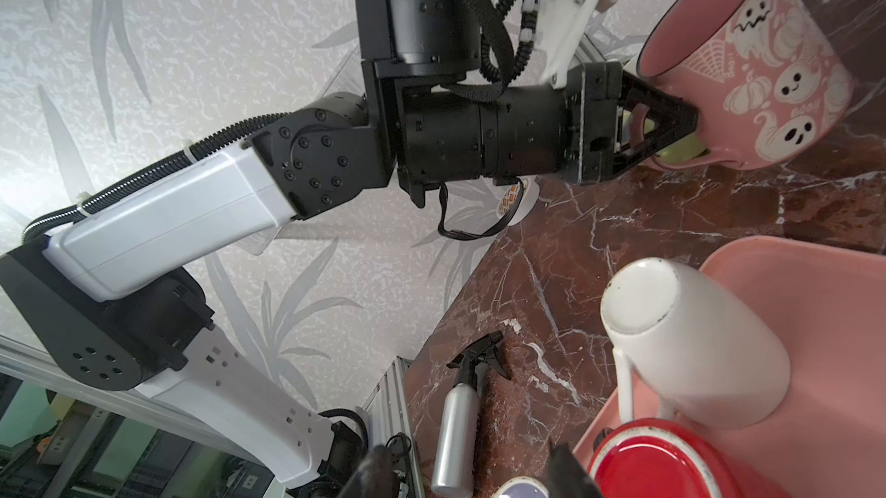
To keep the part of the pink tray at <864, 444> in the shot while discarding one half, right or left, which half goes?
left

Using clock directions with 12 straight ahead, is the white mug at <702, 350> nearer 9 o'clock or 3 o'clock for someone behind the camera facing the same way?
3 o'clock

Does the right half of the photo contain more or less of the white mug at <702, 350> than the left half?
more

